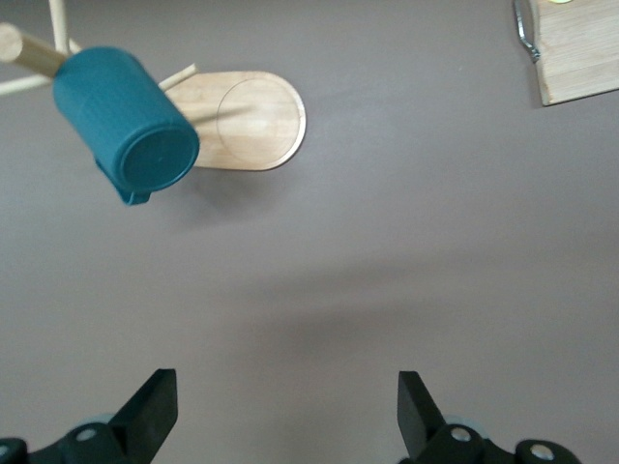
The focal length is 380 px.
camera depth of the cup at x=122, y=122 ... 10.9 in
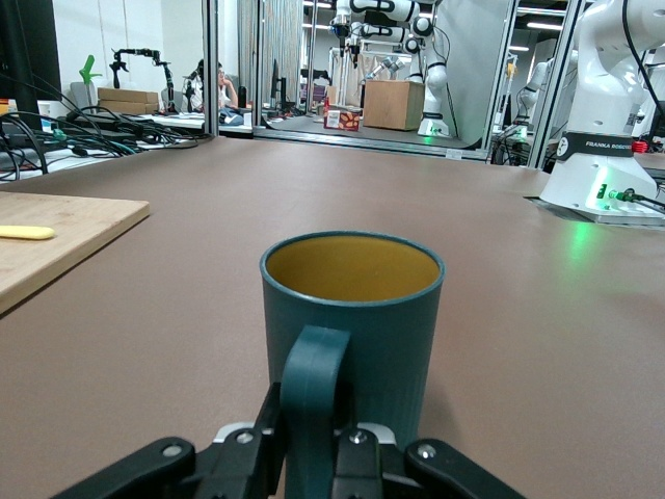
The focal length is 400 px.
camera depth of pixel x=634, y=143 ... 30.4 in
